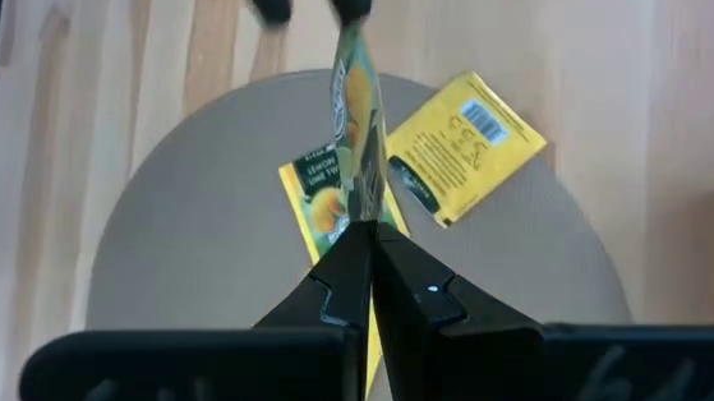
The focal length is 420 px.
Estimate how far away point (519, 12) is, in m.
0.248
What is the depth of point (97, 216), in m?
0.339
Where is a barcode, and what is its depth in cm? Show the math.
Location: (474, 111)
Endpoints: (466, 103), (503, 140)
Size in the image = sqrt((503 - 466)^2 + (140 - 103)^2) = 52 px
Physical size: about 3.0 cm
Distance from the camera = focal length * physical size / size in the image = 420 * 3.0 / 52 = 24.2 cm
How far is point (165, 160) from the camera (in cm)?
32.2
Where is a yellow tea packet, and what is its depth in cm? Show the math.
Location: (463, 143)
Endpoints: (410, 189), (506, 105)
Size in the image = sqrt((506 - 410)^2 + (189 - 105)^2) = 128 px
Physical size: about 7.4 cm
Distance from the camera = focal length * physical size / size in the image = 420 * 7.4 / 128 = 24.3 cm
